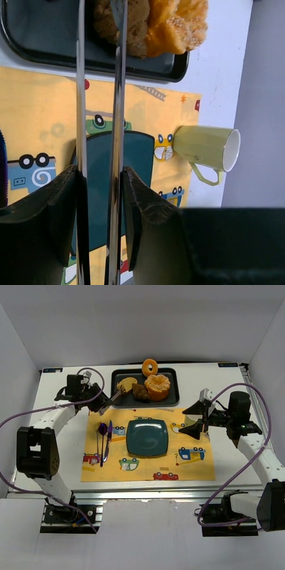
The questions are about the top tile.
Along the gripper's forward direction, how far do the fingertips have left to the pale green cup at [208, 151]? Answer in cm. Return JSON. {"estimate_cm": 18.4}
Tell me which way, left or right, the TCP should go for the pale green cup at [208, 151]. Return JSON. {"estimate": "right"}
